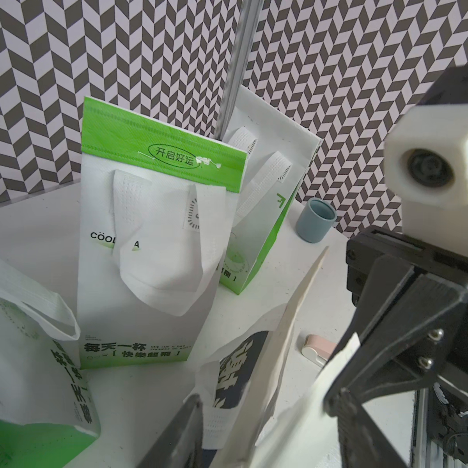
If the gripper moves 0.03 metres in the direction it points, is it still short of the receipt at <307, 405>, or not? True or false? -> False.
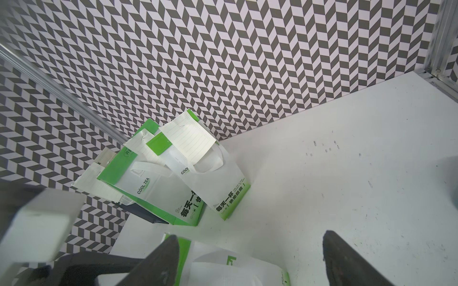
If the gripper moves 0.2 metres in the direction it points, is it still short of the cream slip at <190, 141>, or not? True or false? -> True.
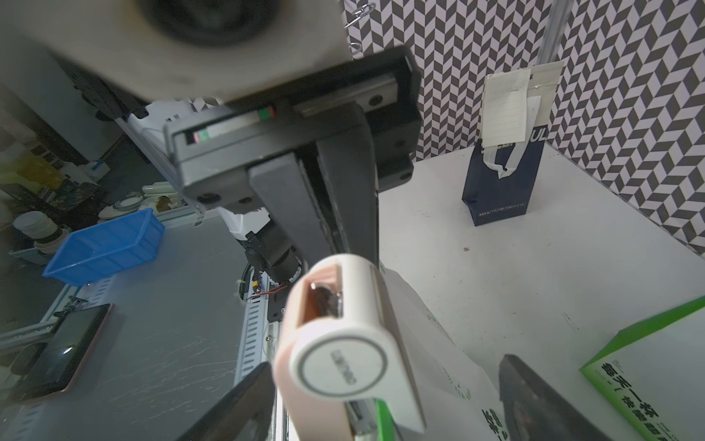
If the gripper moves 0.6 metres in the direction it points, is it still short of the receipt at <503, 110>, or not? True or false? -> False.
